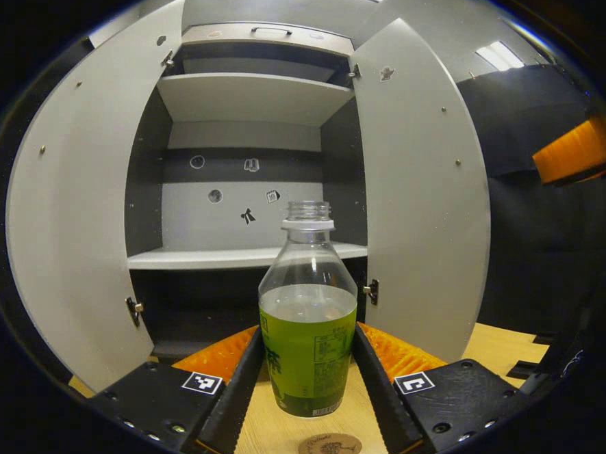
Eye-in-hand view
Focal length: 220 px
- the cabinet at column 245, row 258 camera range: 13.7 inches.
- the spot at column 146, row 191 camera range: 15.6 inches.
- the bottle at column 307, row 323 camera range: 3.8 inches.
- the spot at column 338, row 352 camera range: 4.1 inches.
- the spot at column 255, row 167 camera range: 24.5 inches.
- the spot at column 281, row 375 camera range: 4.2 inches.
